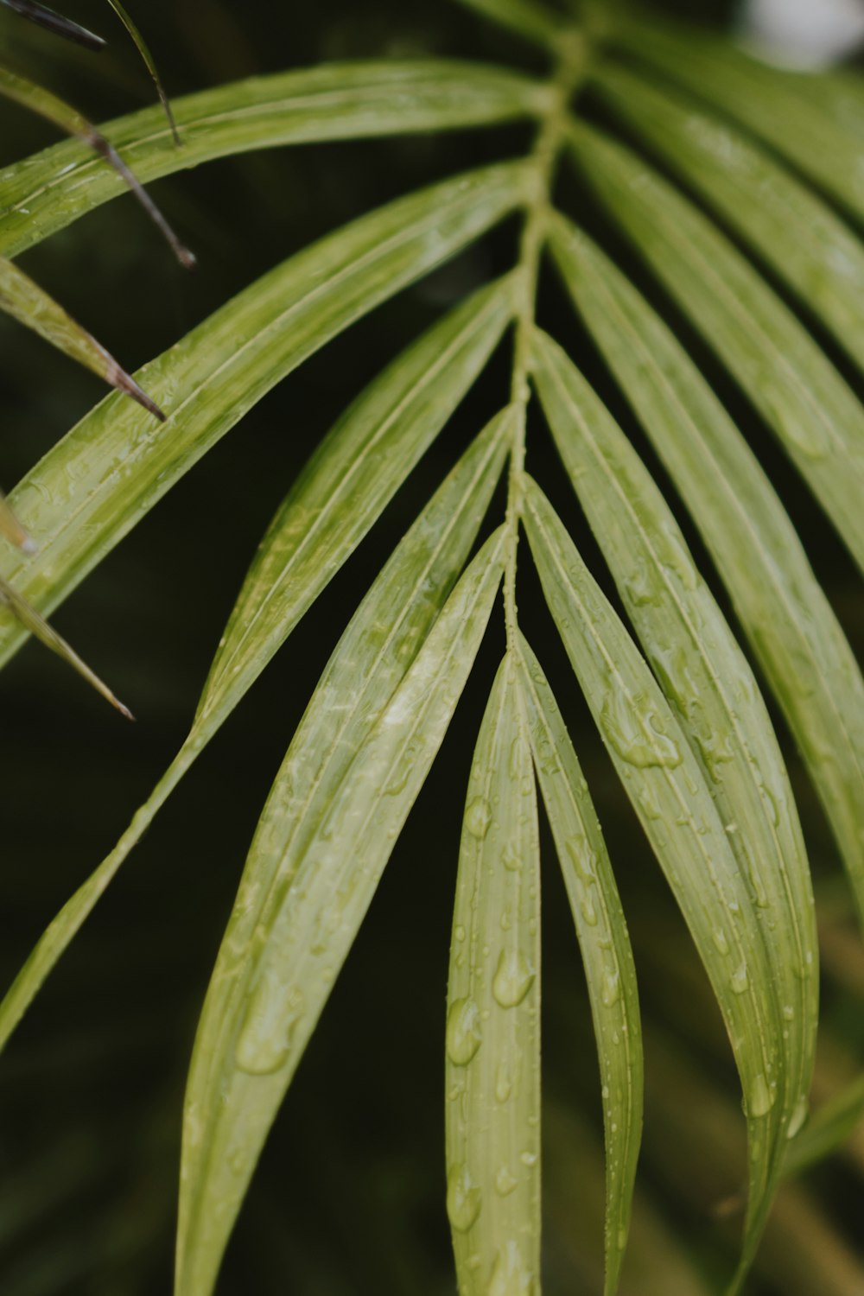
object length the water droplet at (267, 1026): 1.6 cm.
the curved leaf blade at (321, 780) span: 16.0 cm.
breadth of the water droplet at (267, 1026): 0.8 cm.
